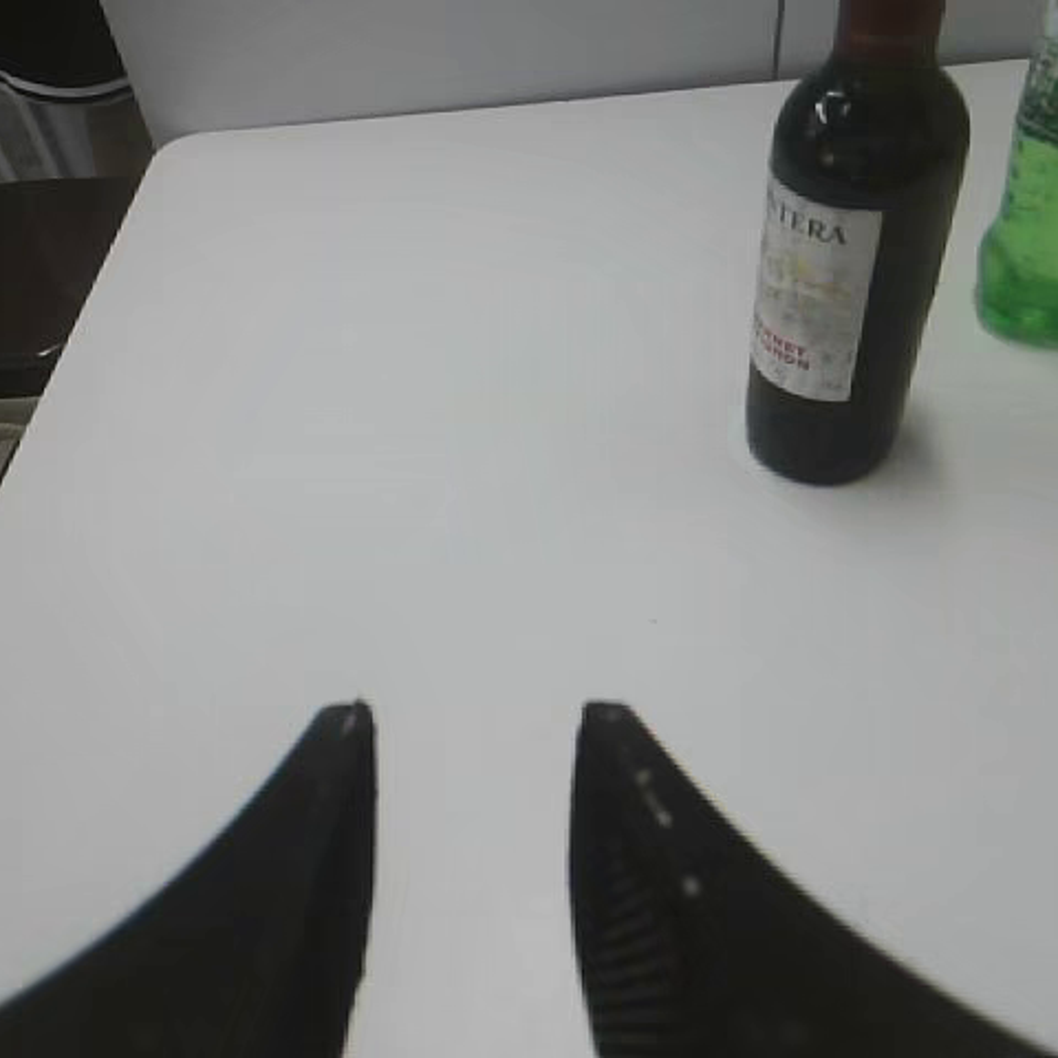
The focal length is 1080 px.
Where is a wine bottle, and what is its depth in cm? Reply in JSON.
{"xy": [873, 126], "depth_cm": 34.9}
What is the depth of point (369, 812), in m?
0.109
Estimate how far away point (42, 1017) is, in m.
0.064
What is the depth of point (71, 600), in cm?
46.3
